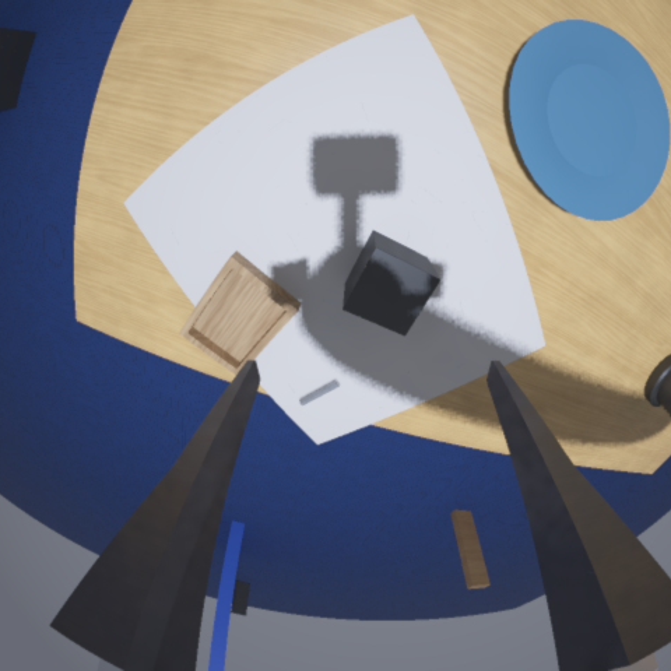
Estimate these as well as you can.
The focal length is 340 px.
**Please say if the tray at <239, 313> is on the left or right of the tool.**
left

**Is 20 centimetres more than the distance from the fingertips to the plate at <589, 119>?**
no

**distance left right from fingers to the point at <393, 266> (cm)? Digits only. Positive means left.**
-1.2

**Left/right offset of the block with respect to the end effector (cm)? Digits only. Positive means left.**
-1.0

